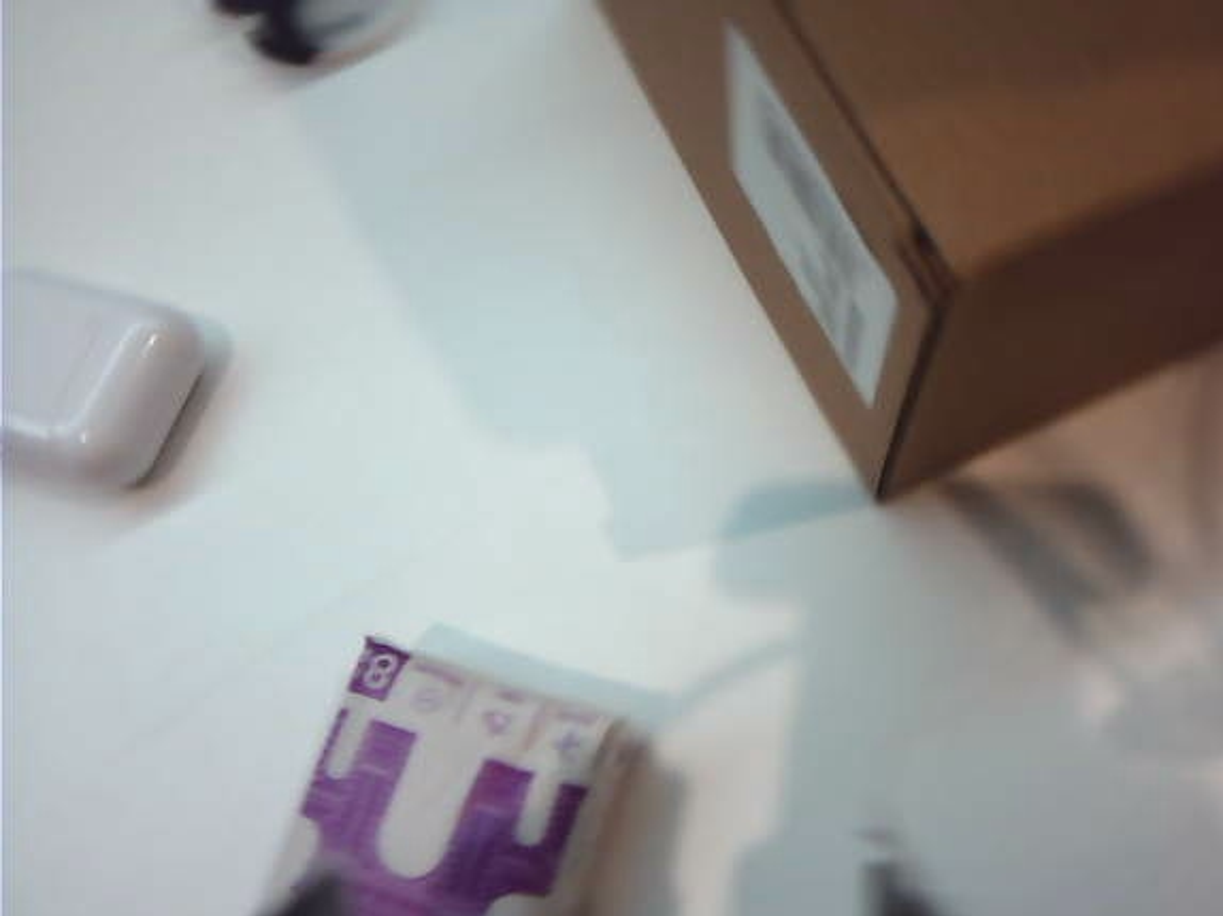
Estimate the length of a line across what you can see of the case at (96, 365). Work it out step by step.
True span ~ 4.4 cm
Edges: (68, 475), (116, 292)
Apparent span = sqrt((116 - 68)**2 + (475 - 292)**2) = 189 px
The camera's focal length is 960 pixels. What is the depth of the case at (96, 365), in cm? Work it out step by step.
Distance from the camera = focal length * true span / apparent span = 960 * 4.4 / 189 = 22.3 cm
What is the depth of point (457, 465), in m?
0.221
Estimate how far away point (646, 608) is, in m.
0.206
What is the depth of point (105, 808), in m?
0.203
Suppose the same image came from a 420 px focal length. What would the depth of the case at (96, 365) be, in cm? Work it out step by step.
Distance from the camera = focal length * true span / apparent span = 420 * 4.4 / 189 = 9.8 cm
